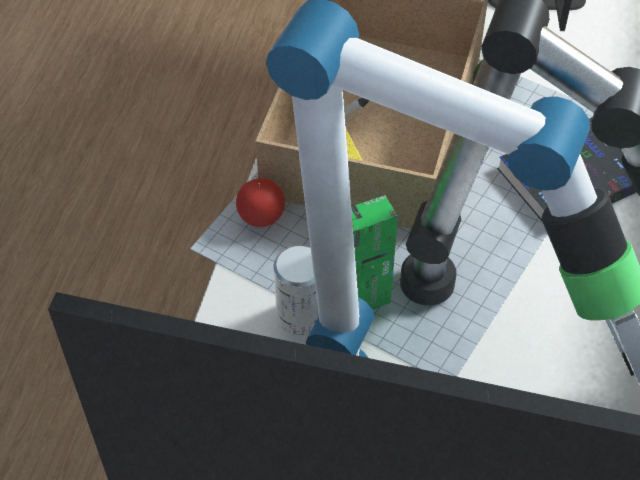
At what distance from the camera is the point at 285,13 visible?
322.8cm

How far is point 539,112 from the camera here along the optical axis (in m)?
1.094

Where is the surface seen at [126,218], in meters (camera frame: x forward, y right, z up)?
(2.771, -0.478, 0.053)

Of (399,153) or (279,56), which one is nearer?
(279,56)

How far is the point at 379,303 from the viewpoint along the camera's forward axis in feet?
5.060

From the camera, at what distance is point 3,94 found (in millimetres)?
3033

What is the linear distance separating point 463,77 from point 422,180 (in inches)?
8.06

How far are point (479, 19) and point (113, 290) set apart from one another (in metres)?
1.255

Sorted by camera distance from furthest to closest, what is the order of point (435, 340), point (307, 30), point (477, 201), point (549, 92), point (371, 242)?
point (549, 92), point (477, 201), point (435, 340), point (371, 242), point (307, 30)

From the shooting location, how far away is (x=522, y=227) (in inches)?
64.33

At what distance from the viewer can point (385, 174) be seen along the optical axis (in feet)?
5.102

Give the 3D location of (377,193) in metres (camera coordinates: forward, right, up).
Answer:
(1.592, 0.082, 0.066)

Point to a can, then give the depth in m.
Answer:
(295, 290), 1.434 m

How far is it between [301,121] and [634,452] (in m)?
0.431

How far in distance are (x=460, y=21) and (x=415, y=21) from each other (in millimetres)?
75

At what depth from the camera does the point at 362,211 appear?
140.5 centimetres

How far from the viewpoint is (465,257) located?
1.601m
